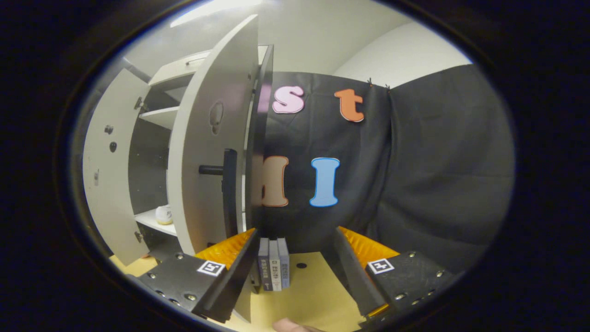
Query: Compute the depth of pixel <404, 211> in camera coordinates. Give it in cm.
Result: 64.2 cm.
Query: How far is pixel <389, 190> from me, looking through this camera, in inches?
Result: 31.1 in.
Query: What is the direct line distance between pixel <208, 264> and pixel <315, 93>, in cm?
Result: 98.5 cm.
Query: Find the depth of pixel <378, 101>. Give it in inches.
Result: 31.9 in.
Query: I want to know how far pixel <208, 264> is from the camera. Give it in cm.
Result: 6.3 cm.
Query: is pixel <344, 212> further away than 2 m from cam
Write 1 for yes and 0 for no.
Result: 0
